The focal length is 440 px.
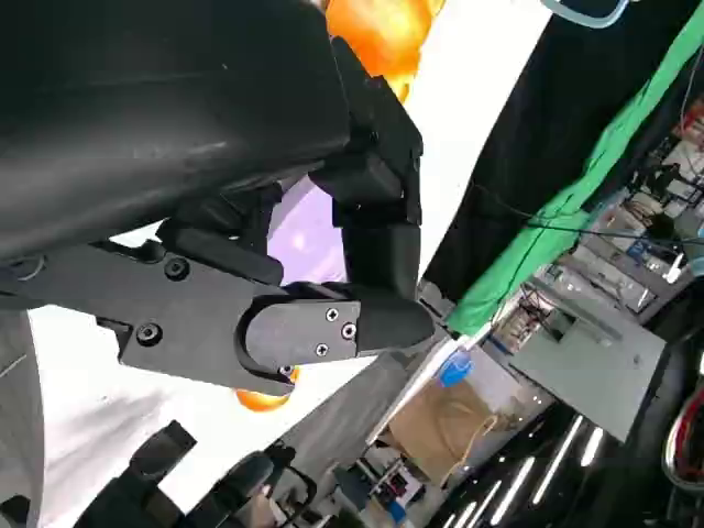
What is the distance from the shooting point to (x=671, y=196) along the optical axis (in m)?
1.054

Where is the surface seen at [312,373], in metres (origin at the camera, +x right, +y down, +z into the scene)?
(-0.068, 0.163, 0.655)

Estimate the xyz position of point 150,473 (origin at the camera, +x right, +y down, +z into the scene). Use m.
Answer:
(-0.123, 0.123, 0.253)

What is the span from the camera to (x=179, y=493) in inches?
21.59

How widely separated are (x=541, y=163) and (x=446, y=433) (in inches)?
36.26

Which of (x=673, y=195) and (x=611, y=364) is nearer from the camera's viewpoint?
(x=673, y=195)

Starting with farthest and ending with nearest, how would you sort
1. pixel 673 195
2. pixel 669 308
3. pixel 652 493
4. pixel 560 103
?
pixel 669 308, pixel 652 493, pixel 673 195, pixel 560 103

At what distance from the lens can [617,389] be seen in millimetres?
1230

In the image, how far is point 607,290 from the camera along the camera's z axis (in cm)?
539.7

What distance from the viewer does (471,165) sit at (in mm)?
596

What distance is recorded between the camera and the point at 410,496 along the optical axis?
599.8 cm

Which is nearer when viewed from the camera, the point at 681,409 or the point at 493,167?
the point at 493,167

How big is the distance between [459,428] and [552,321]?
46.4cm

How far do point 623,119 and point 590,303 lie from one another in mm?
947

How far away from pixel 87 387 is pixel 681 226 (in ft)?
4.410

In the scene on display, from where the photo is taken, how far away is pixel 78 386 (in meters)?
0.279

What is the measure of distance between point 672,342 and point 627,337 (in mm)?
4025

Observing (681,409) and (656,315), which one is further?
(656,315)

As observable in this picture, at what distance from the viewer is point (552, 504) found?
13.860 ft

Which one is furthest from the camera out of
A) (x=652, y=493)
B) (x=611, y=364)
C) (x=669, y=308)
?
(x=669, y=308)

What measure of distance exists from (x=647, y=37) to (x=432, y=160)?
1.330ft

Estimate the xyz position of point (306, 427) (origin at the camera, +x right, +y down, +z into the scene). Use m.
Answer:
(-0.438, 1.379, 3.675)

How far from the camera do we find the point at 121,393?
32.0cm
